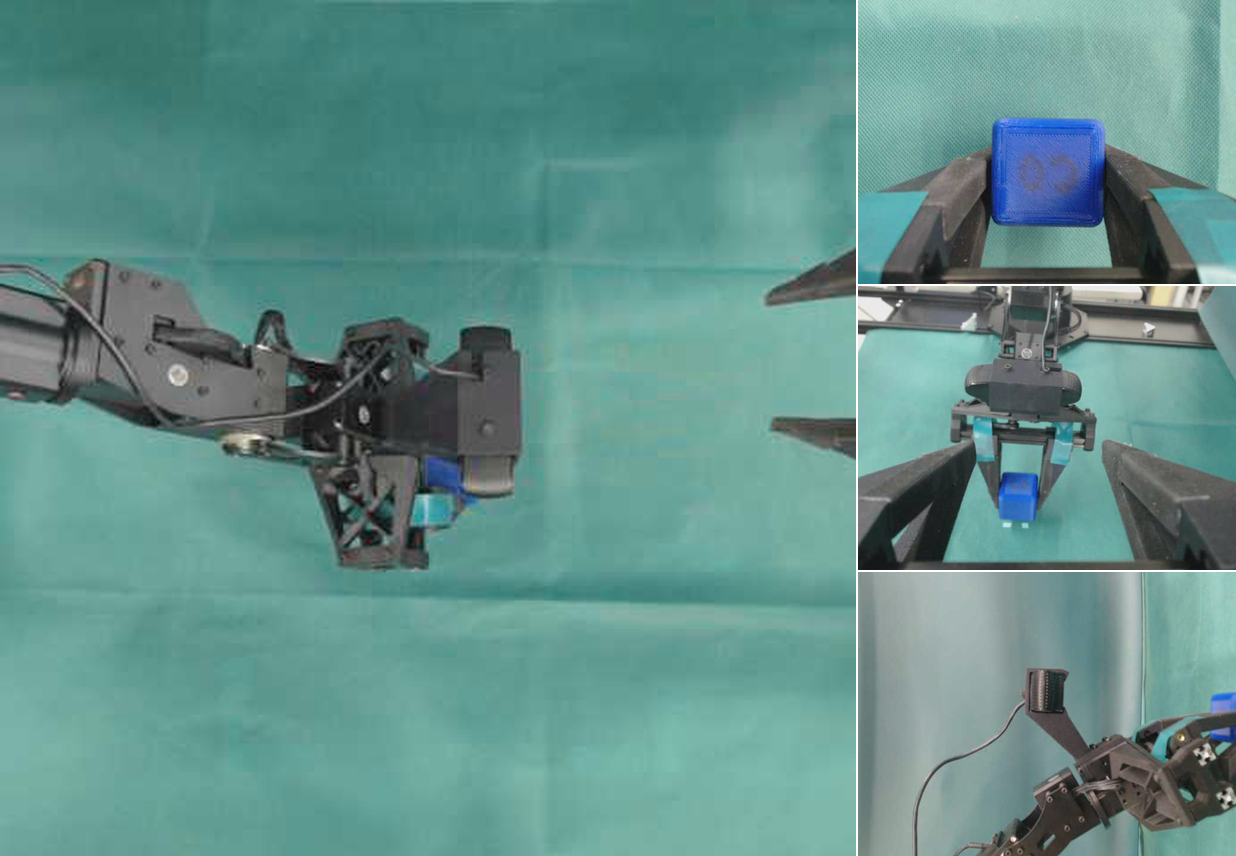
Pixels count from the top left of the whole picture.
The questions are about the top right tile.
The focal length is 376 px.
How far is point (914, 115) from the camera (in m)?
0.18
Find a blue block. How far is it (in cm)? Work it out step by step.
Pixel: (1047, 171)
Edges: (992, 171), (1103, 173)
Apparent size = sqrt((1103 - 992)^2 + (173 - 171)^2) = 111 px
Actual size: about 3.9 cm
Distance = focal length * actual size / apparent size = 376 * 3.9 / 111 = 13.2 cm
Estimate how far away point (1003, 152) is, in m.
0.13
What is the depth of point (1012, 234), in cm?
18.5
